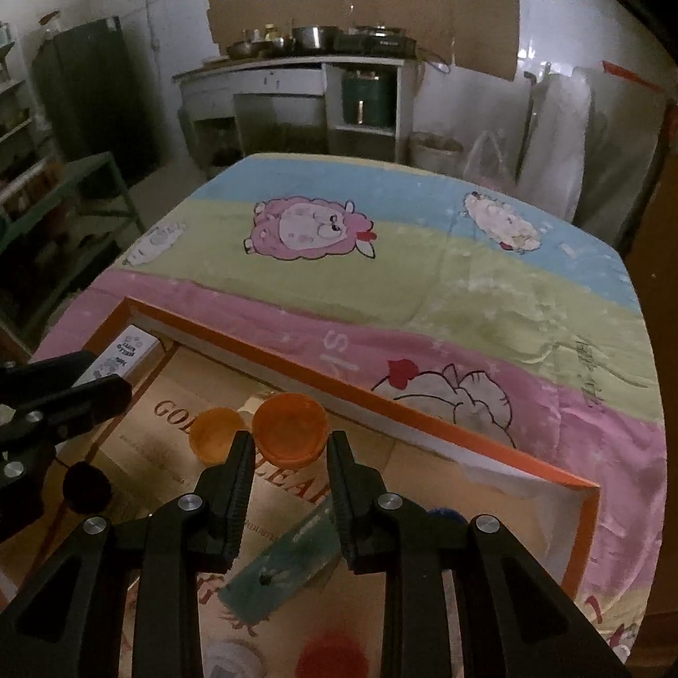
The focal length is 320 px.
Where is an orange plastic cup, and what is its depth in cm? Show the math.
Pixel: (288, 424)
Edge pixels: (252, 431), (328, 431)
Apparent size = 328 - 252 = 76 px
True size ≈ 3.0 cm
Depth = focal length · true size / apparent size = 320 · 3.0 / 76 = 12.6 cm
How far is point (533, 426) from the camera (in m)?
0.146
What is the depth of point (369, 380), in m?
0.177
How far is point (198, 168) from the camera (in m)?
1.929
